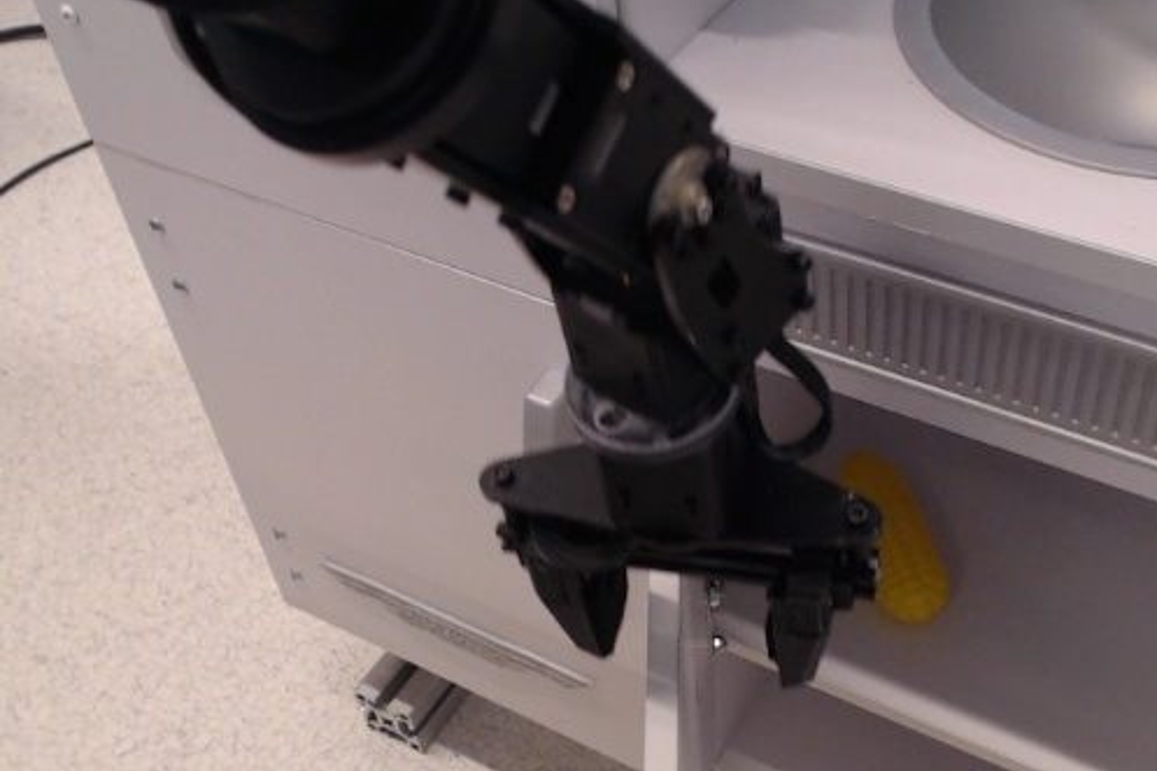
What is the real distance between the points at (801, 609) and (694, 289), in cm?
11.2
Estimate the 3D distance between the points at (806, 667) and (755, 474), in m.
0.060
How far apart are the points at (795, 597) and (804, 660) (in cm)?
3.2
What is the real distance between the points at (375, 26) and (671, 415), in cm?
13.3
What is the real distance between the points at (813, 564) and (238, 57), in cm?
19.9
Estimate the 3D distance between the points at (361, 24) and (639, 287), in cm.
11.2
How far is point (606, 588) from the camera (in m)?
0.396
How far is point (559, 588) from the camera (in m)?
0.373
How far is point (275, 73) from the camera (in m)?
0.194
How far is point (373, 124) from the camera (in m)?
0.193
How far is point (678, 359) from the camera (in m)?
0.295
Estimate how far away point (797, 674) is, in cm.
38.7
